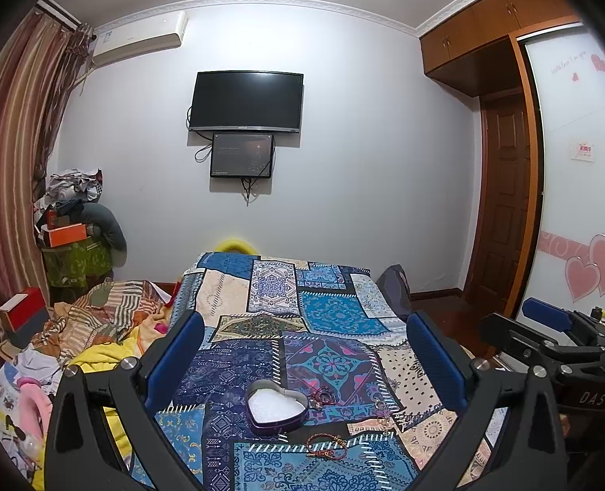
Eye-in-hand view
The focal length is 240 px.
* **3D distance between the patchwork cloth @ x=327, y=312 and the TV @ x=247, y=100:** 1.3 m.
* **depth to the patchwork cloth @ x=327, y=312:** 0.8 m.
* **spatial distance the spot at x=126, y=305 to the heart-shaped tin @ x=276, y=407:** 0.9 m.
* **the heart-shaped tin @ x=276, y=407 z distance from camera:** 0.3 m.
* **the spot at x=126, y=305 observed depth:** 0.8 m.
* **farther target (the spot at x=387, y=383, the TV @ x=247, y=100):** The TV @ x=247, y=100.
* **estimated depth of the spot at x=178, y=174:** 1.4 m.
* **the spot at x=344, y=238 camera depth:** 1.7 m.
